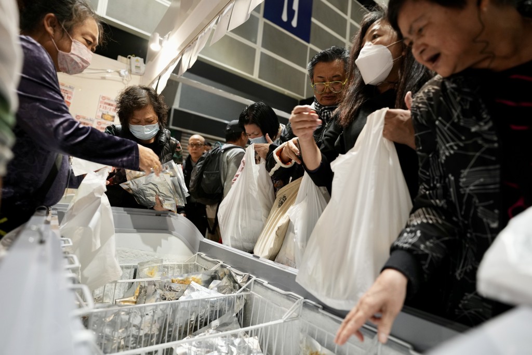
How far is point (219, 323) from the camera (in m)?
0.983
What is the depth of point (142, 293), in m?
1.077
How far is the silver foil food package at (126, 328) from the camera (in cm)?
85.2
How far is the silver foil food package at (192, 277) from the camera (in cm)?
120.9
